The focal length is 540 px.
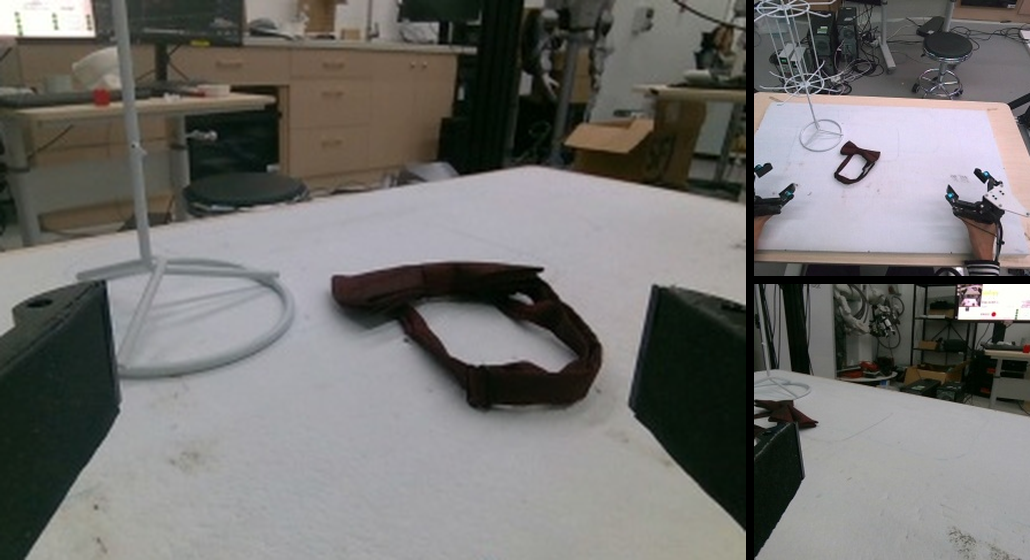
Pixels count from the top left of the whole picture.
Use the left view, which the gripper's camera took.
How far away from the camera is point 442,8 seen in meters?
3.360

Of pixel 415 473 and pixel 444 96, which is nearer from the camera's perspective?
pixel 415 473

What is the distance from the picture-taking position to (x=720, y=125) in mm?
3955

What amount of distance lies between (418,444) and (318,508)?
0.163 ft

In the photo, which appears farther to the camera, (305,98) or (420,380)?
(305,98)

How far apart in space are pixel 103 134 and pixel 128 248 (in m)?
2.452

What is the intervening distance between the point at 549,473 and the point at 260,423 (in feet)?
0.351

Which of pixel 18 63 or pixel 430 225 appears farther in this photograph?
pixel 18 63

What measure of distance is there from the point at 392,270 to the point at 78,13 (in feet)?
5.380

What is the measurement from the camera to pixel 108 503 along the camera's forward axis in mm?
166

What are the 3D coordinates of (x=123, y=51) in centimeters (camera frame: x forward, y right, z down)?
(23.8, -11.5, -10.5)

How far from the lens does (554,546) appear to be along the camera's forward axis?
0.552 ft

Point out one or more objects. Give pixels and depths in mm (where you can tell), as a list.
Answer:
- stand (193, 313): 291 mm
- bow tie (470, 325)

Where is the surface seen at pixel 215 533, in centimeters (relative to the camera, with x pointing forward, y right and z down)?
(15.9, -4.7, 7.6)

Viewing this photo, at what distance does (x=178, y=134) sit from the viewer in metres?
1.916

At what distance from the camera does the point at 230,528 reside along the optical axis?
16.2cm

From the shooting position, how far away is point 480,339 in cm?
28.7

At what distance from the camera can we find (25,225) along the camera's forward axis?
5.213 feet
